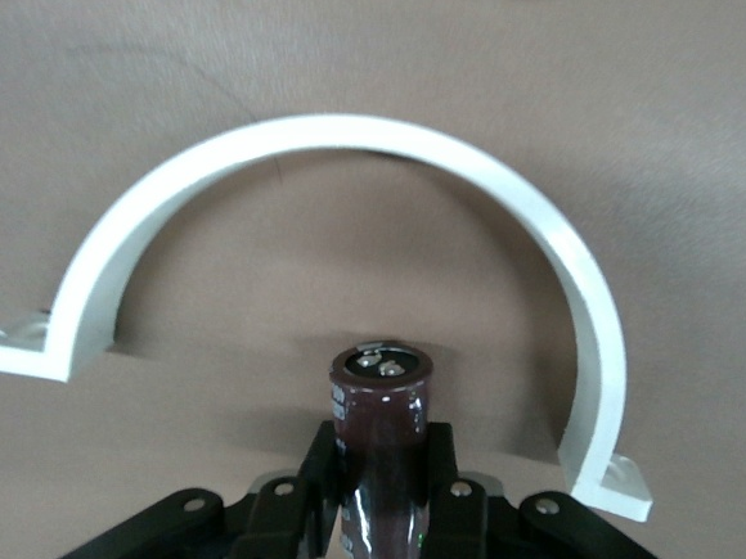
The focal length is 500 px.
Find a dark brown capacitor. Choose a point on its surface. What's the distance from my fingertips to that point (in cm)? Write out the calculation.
Where the fingertips would meet: pixel (384, 468), depth ≈ 16.4 cm
Dark brown capacitor: pixel (382, 461), depth ≈ 13.7 cm
Ahead = object depth - fingertip depth = 13.7 - 16.4 = -2.7 cm
Right of the fingertips ≈ 0.1 cm
Down from the fingertips ≈ -1.2 cm
Straight-line distance = sqrt(ahead^2 + right^2 + down^2) = sqrt((-2.7)^2 + 0.1^2 + (-1.2)^2) = 3.0 cm
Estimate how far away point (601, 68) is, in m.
0.14
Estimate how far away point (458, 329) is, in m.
0.16
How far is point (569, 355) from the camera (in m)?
0.16
